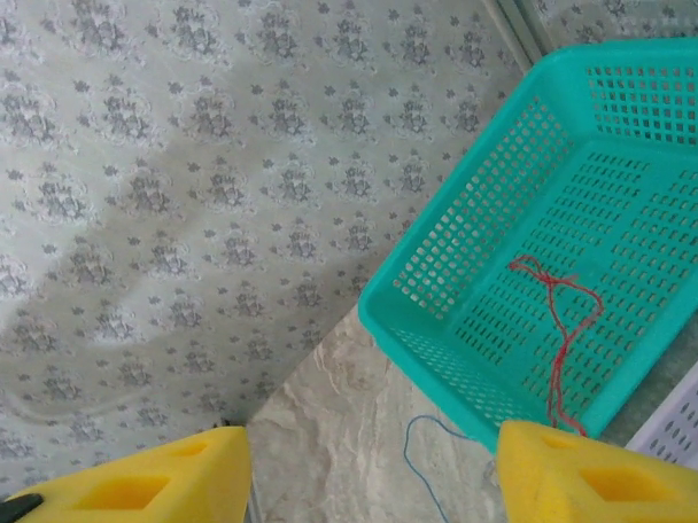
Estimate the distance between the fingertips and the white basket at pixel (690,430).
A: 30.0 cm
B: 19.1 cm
A
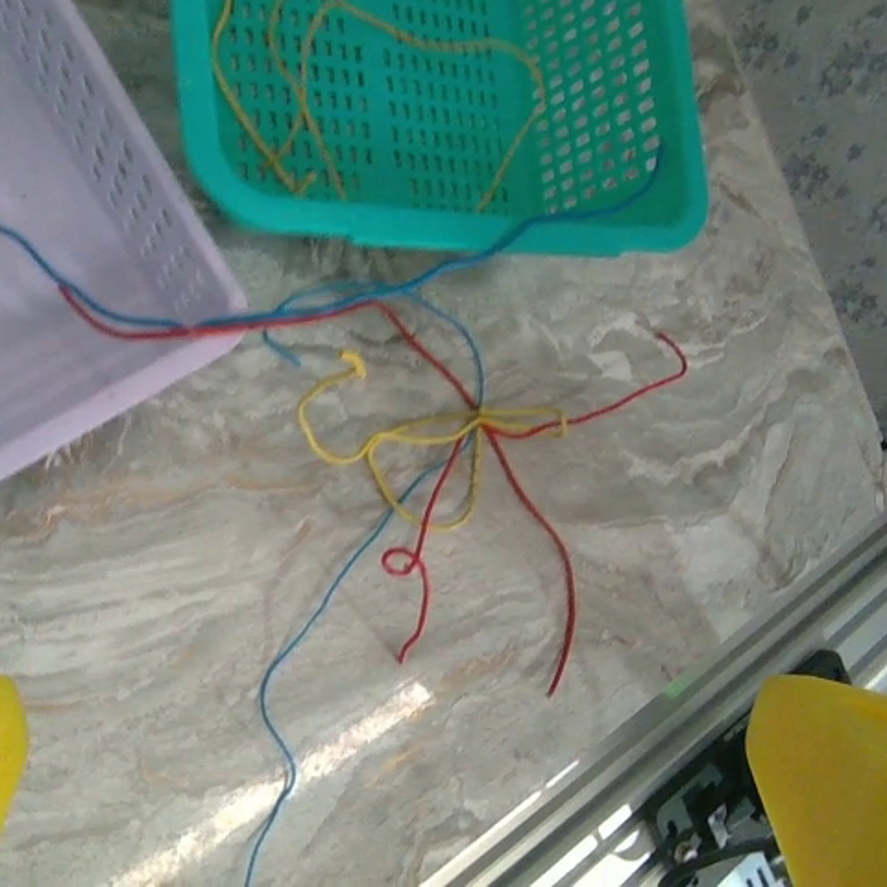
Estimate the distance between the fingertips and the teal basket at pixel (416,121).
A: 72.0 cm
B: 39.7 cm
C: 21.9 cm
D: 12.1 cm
B
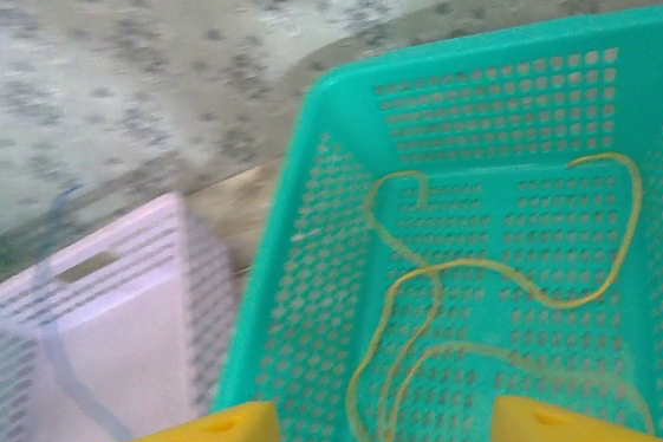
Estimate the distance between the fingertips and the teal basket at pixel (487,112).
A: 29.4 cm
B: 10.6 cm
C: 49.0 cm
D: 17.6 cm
A
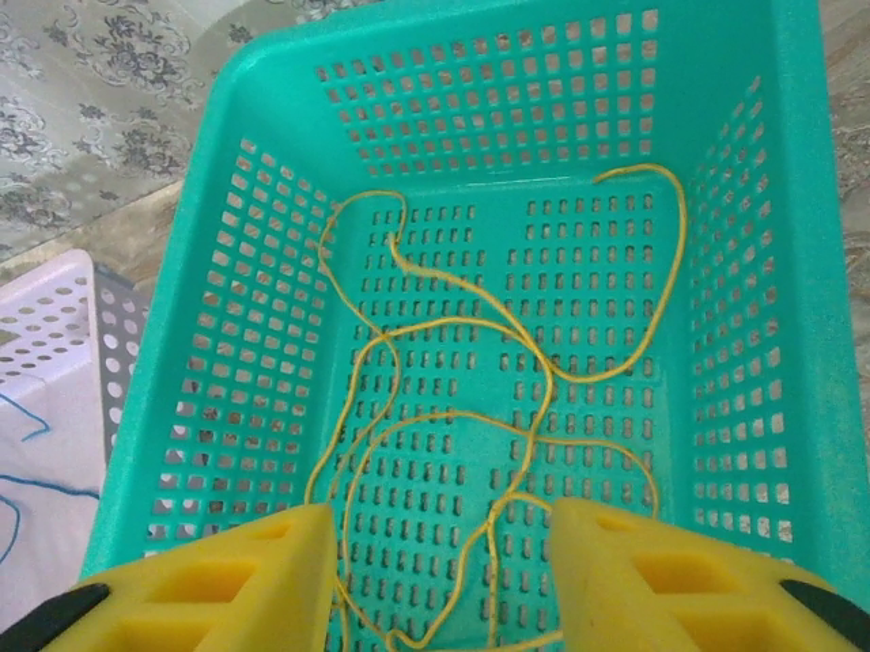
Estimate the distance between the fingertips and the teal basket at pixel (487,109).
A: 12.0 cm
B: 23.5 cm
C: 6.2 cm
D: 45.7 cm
B
